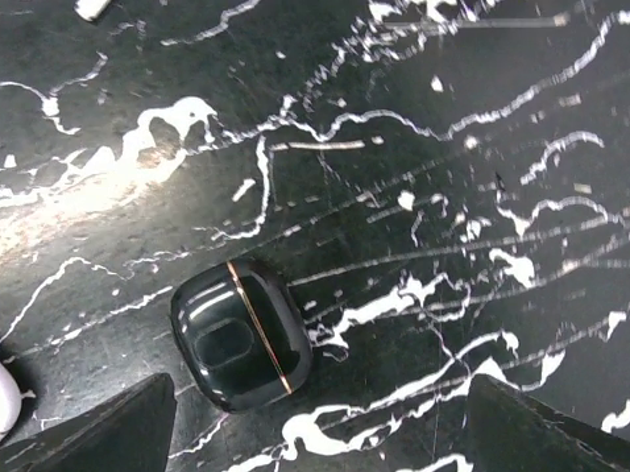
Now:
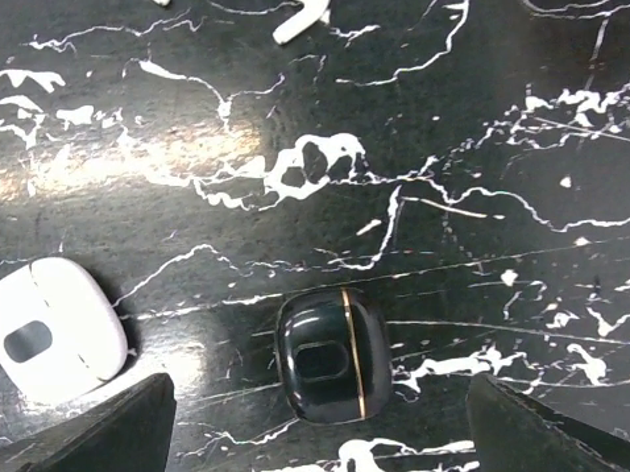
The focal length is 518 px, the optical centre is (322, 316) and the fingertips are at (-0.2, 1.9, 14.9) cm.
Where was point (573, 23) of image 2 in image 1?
out of view
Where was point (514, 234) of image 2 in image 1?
[399, 154]
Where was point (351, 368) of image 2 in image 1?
[258, 342]
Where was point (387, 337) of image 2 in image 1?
[292, 299]
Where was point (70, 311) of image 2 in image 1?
out of view
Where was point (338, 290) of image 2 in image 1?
[225, 265]
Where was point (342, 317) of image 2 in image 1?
[233, 291]
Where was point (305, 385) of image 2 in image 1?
[218, 375]
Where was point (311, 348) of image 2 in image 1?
[210, 333]
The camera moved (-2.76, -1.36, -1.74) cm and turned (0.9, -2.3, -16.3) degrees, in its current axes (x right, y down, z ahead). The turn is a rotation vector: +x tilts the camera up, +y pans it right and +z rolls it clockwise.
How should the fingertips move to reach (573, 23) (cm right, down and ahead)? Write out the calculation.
In image 1: out of view, so can't triangulate
Depth by eye: about 22.2 cm
Right of the camera: about 10.9 cm
Down from the camera: about -12.8 cm
From the fingertips = (right, down, depth) - fingertips = (10.9, -12.8, 22.2) - (-0.2, 1.9, 14.9) = (11.1, -14.7, 7.3) cm
Between the fingers? no
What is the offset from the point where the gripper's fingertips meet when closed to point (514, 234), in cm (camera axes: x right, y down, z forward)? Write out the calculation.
In image 1: (399, 154)
Lens distortion: small
Without the rotation = (399, 154) rotated by (-0.9, 2.3, 16.3) degrees = (461, 193)
Disparity in x = 461 - 514 = -53 px
Pixels from centre = 461 - 322 = 139 px
Depth = (focal length * move right - pixels from centre * move ahead) / disparity = (518 * (-2.76) - 139 * (-1.74)) / (-53) = (-1429.68 - (-241.86)) / (-53) = -1187.82 / (-53) = 22.4 cm
Right of the camera = (x - centre x) * depth / focal length = (514 - 322) * 22.4 / 518 = 8.3 cm
Down from the camera = (y - centre y) * depth / focal length = (234 - 316) * 22.4 / 518 = -3.5 cm
From the fingertips = (right, down, depth) - fingertips = (8.3, -3.5, 22.4) - (-0.2, 1.9, 14.9) = (8.5, -5.4, 7.5) cm
Between the fingers? no
